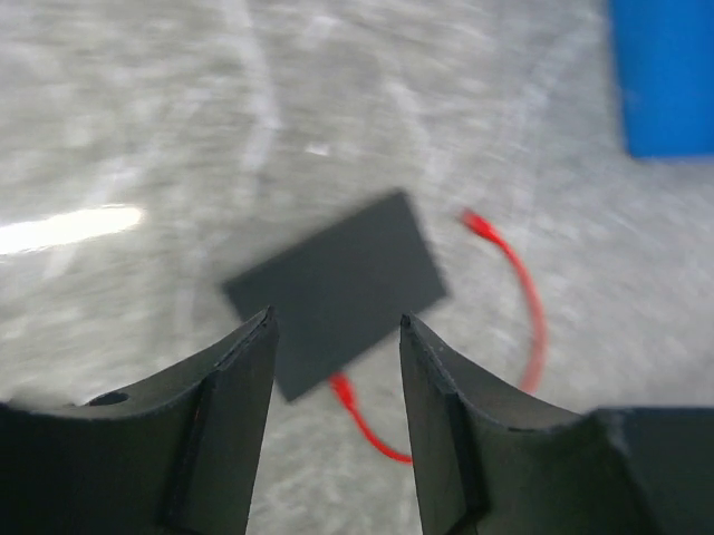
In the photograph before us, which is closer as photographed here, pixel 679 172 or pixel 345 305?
pixel 345 305

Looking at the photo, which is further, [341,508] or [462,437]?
[341,508]

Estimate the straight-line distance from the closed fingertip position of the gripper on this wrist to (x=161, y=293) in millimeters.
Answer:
195

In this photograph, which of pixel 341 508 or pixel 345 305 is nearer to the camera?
pixel 345 305

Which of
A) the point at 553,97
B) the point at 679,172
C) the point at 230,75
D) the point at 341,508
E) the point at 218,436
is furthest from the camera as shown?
the point at 679,172

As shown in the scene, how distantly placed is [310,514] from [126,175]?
293 millimetres

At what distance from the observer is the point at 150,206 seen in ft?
0.956

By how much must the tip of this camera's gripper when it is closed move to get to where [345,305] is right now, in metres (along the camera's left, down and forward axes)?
(0.002, 0.009, 0.179)

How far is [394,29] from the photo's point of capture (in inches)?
13.96

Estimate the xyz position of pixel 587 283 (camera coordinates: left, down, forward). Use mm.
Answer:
(-248, 14, 464)

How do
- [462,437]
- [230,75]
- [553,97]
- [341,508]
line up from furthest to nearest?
[553,97] → [341,508] → [230,75] → [462,437]

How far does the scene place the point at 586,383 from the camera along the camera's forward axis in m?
0.473

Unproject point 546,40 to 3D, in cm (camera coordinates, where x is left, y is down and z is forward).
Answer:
(-18.5, -22.3, 41.9)

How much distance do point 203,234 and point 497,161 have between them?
0.882ft

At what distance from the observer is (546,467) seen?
0.146 feet

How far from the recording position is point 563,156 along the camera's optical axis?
439 mm

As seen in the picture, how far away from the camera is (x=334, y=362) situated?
0.327 m

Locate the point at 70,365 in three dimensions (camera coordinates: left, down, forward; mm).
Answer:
(184, 61, 279)

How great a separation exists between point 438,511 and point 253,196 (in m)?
0.271

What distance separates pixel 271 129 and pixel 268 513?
0.294 metres

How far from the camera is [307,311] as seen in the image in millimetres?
316

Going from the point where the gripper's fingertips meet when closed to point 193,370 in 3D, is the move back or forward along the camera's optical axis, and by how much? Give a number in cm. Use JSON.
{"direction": "back", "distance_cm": 5.7}

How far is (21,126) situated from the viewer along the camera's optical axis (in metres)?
0.260

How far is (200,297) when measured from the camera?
0.308m

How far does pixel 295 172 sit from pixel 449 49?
0.588ft

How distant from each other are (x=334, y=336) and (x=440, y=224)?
0.458ft

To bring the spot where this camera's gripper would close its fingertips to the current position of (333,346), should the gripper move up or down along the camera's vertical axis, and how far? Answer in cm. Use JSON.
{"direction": "down", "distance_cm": 3.9}
